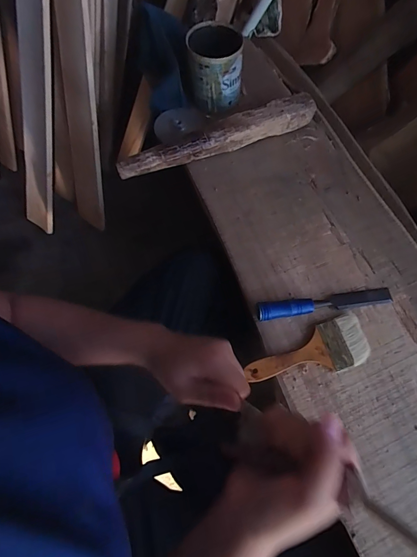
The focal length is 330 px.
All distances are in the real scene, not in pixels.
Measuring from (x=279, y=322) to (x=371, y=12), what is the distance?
668mm

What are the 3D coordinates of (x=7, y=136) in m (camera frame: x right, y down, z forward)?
(-0.514, -0.375, 0.913)

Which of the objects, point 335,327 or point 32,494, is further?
point 335,327

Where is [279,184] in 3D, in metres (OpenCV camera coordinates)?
(0.137, -0.172, 0.585)

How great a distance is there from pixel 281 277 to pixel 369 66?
20.13 inches

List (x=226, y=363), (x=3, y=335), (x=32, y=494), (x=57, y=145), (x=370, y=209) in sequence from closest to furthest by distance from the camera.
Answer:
(x=32, y=494), (x=3, y=335), (x=226, y=363), (x=370, y=209), (x=57, y=145)

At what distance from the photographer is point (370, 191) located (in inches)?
22.59

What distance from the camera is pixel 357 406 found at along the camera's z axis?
0.448 meters

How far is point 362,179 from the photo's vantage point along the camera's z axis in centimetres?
58.7

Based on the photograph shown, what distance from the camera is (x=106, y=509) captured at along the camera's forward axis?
10.88 inches

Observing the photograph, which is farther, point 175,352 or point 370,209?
point 370,209

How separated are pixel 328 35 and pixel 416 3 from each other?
179 millimetres

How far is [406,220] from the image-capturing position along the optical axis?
1.895ft

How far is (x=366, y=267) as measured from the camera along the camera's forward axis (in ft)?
1.719

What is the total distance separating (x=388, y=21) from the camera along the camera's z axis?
0.616 meters

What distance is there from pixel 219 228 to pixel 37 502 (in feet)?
1.397

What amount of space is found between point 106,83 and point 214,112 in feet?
1.211

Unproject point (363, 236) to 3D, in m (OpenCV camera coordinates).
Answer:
(0.273, -0.074, 0.543)

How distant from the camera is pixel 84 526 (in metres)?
0.246

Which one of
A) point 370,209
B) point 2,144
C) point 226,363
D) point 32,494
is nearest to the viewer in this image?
point 32,494

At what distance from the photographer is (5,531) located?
0.674 ft

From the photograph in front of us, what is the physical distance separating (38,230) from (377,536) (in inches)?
36.35

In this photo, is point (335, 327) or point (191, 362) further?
point (335, 327)
